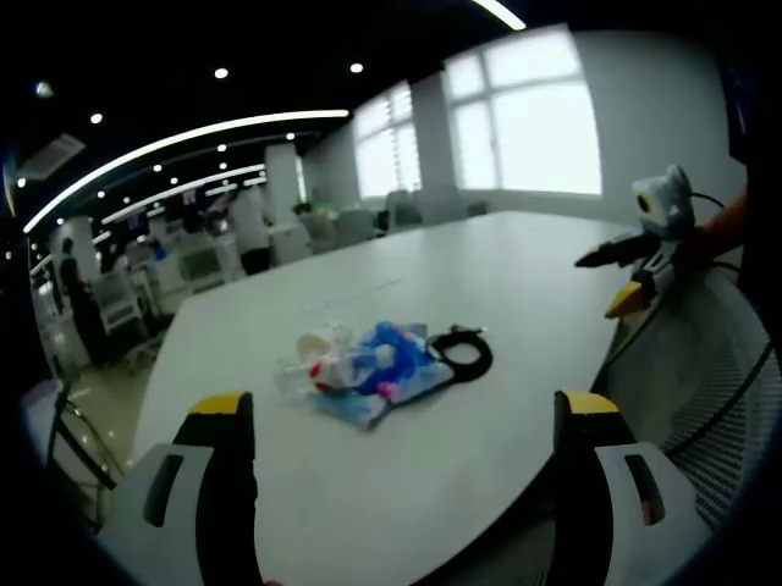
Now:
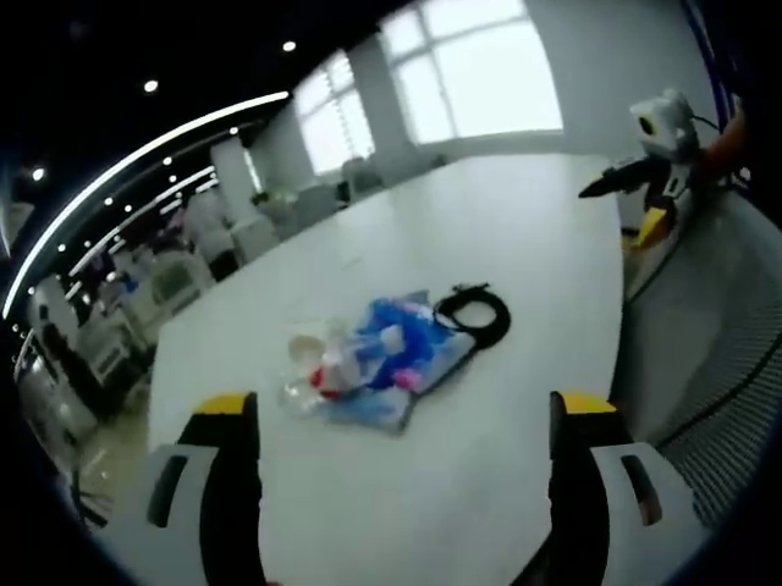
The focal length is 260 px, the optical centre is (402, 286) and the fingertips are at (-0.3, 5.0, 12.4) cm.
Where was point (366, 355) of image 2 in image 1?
[360, 362]
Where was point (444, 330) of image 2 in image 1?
[430, 359]
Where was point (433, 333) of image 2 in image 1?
[420, 359]
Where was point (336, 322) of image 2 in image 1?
[342, 331]
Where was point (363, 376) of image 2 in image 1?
[353, 379]
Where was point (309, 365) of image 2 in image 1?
[311, 360]
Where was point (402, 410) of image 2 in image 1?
[376, 413]
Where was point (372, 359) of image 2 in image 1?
[364, 367]
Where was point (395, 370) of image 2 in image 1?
[381, 381]
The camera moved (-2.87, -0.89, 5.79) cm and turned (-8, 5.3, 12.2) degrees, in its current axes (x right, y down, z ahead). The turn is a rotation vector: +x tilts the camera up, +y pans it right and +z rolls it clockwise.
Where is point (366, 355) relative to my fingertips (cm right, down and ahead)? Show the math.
Same point in image 1: (360, 362)
Lens distortion: too large to triangulate
Depth by eye: about 28.5 cm
Right of the camera: about -4.1 cm
Down from the camera: about 7.8 cm
Offset = (right, down, depth) - fingertips = (-4.1, 7.8, 28.5) - (-0.3, 5.0, 12.4) = (-3.8, 2.8, 16.1) cm
Between the fingers? no
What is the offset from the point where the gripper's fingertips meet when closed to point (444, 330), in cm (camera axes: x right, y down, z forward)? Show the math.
Same point in image 1: (430, 359)
Lens distortion: small
Without the rotation = (430, 359) rotated by (8, -5.3, -12.2) degrees = (416, 316)
Disparity in x = 416 - 444 = -28 px
Pixels from centre = 416 - 402 = 14 px
Depth = (focal length * move right - pixels from centre * move ahead) / disparity = (260 * (-2.87) - 14 * 5.79) / (-28) = (-746.2 - 81.06) / (-28) = -827.26 / (-28) = 29.5 cm
Right of the camera = (x - centre x) * depth / focal length = (444 - 402) * 29.5 / 260 = 4.8 cm
Down from the camera = (y - centre y) * depth / focal length = (330 - 286) * 29.5 / 260 = 5.0 cm
Offset = (right, down, depth) - fingertips = (4.8, 5.0, 29.5) - (-0.3, 5.0, 12.4) = (5.1, 0.0, 17.1) cm
Between the fingers? no
